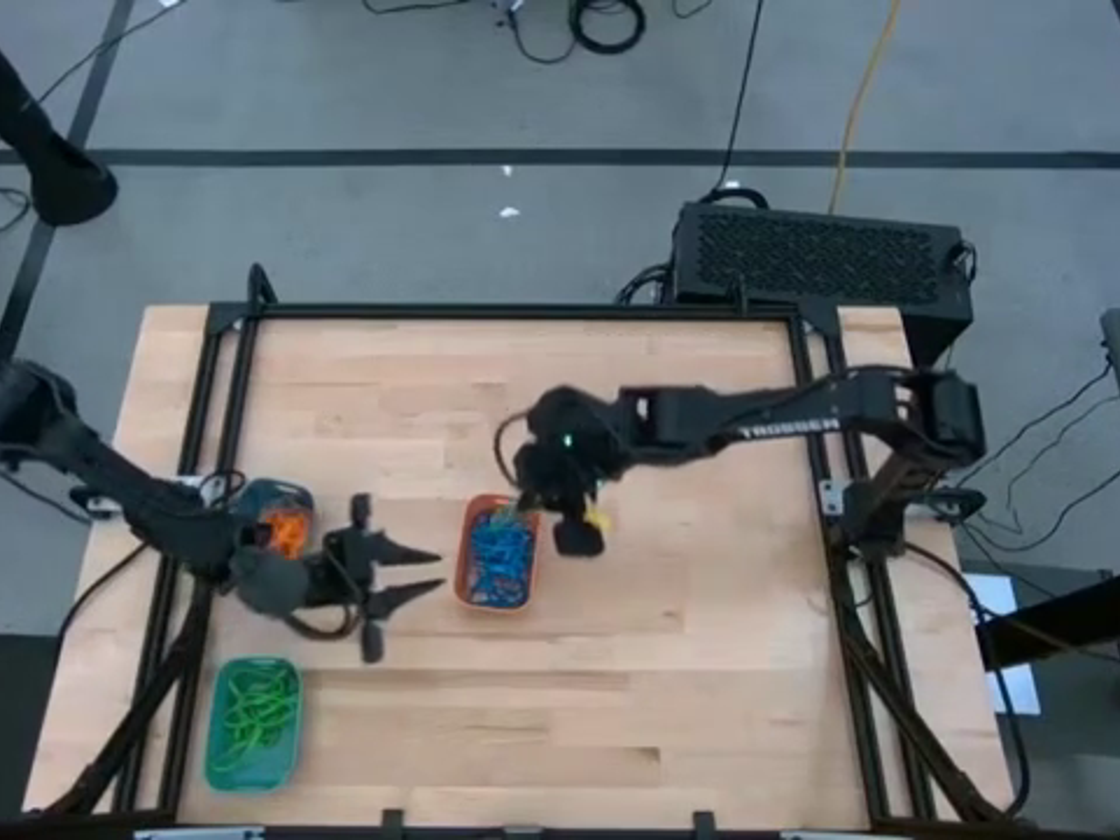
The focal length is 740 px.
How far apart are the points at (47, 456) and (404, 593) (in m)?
0.371
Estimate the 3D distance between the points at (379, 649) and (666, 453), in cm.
35.4
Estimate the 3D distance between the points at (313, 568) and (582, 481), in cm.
30.4
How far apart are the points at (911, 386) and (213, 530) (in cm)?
70.9
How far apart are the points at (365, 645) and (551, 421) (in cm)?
30.0
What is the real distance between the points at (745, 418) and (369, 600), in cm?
43.0
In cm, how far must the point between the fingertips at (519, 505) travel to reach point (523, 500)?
2.0
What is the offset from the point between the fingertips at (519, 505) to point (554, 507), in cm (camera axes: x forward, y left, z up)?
-6.9, -3.9, 0.5
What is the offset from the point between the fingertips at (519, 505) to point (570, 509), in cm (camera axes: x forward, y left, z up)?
-7.6, -5.8, 0.3
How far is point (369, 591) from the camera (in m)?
0.815
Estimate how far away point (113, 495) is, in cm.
71.3
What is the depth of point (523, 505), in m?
0.907
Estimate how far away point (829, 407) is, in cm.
67.5
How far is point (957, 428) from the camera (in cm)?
66.4
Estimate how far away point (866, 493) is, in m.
0.888
